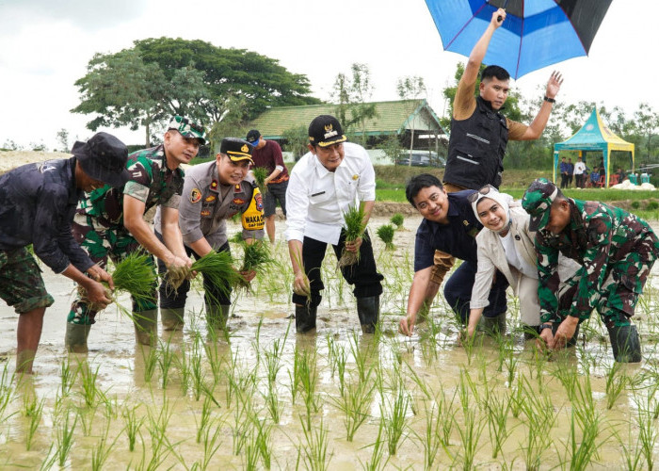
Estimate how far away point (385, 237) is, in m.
9.109
